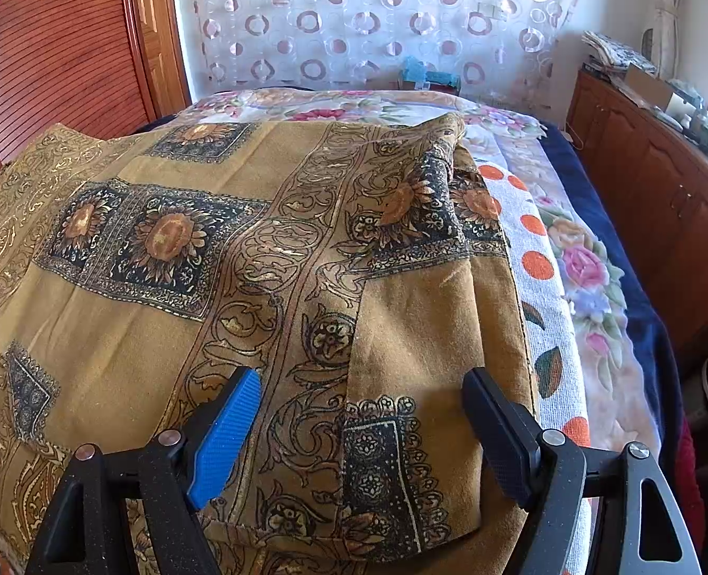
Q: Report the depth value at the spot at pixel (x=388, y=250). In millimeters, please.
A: 155 millimeters
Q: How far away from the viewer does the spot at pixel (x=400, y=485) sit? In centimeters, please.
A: 8.6 centimeters
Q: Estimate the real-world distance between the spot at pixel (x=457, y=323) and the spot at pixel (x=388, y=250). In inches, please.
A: 2.1 inches
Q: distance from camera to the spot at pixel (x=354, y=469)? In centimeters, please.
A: 9.2 centimeters
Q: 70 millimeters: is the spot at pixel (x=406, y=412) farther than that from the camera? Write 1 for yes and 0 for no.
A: 1
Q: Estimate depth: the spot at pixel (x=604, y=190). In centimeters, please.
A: 119.5 centimeters
